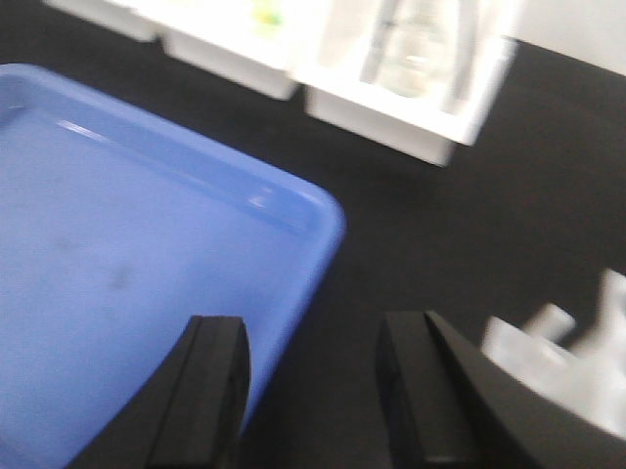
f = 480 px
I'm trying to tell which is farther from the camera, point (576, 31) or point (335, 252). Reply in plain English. I think point (576, 31).
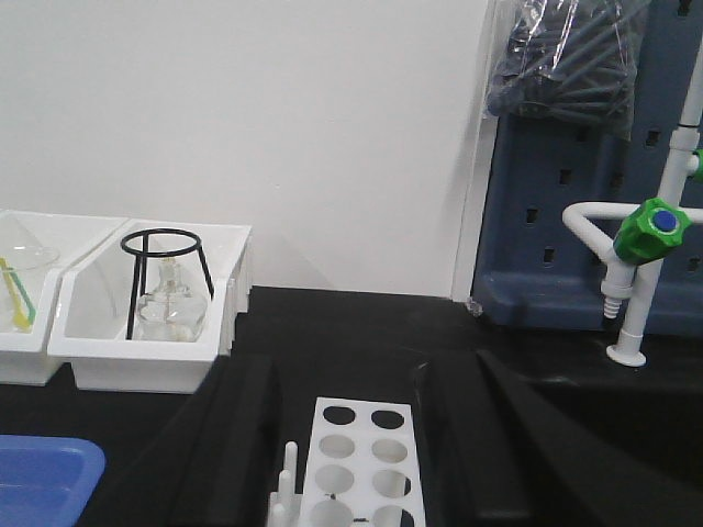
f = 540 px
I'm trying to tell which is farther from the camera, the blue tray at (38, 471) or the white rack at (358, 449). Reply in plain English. I think the blue tray.
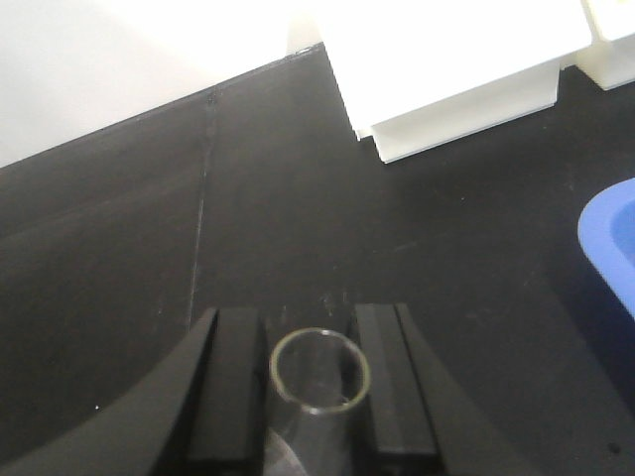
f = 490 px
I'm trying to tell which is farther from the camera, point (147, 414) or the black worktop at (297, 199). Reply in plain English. I think the black worktop at (297, 199).
